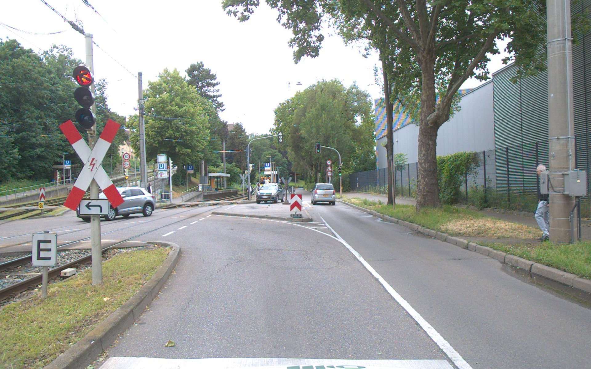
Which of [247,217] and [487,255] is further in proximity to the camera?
[247,217]

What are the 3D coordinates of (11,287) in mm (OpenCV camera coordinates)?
(-5043, 1756, 8673)

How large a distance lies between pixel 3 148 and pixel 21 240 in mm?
47329

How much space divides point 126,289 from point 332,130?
61988 mm

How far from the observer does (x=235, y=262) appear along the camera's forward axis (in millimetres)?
9763

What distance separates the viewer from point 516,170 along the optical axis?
20154mm

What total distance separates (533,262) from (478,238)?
3867mm

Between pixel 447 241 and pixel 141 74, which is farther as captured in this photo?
pixel 141 74

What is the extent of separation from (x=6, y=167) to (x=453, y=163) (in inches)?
2008

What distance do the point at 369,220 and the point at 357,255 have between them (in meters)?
11.5

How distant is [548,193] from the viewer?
11.2m

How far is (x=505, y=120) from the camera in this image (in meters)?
27.7

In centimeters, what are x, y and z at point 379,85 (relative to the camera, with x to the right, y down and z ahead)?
(462, -532, 2894)

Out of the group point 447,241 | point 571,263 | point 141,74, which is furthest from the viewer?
point 141,74

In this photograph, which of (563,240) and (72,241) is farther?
(72,241)

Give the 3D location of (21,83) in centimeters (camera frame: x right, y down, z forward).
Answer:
(-3594, -1203, 6413)

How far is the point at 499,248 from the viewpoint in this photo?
36.4ft

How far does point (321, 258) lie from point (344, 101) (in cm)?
6422

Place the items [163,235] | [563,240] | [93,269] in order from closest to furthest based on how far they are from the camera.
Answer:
1. [93,269]
2. [563,240]
3. [163,235]

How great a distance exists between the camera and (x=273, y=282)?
773 centimetres

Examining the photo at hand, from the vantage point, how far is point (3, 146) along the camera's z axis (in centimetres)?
5567

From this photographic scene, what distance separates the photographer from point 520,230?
13691 millimetres

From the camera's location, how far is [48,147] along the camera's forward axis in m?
67.1
